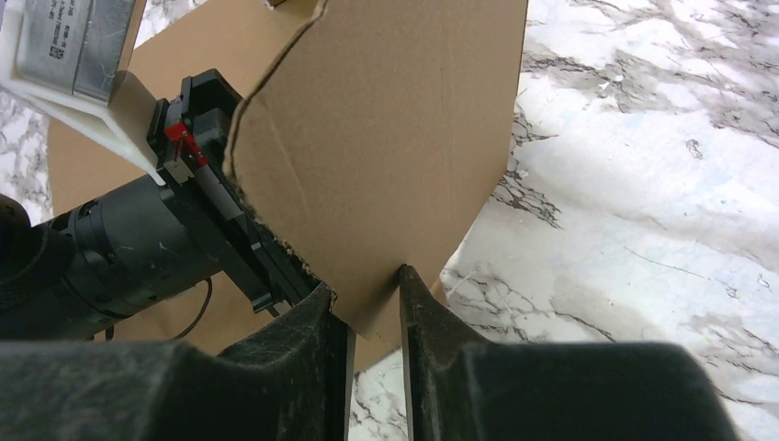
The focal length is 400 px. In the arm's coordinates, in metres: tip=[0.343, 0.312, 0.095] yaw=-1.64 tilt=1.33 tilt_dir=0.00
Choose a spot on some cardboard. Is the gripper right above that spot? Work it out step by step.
Cardboard: pixel (342, 59)
Going straight down, the gripper lands at: (423, 317)
Gap right in the picture ≈ 0.021 m (measured in the arm's xy plane; from this camera angle, the point appears left of the landing spot)
Gap up in the picture ≈ 0.014 m
Picture right, in the arm's axes = (cos(yaw), sin(yaw)) = (cos(-1.64), sin(-1.64)) = (-0.069, -0.998)
Picture up, in the arm's axes = (-sin(yaw), cos(yaw)) = (0.998, -0.069)
Move = gap right × picture right + gap up × picture up = 0.021 × (-0.069, -0.998) + 0.014 × (0.998, -0.069) = (0.013, -0.022) m
Goal = tip + move = (0.343, 0.312) + (0.013, -0.022) = (0.356, 0.290) m
Distance to move = √(0.013² + (-0.022)²) = 0.026 m
Lined up (within 0.02 m)? 0.026 ≥ 0.02, so no
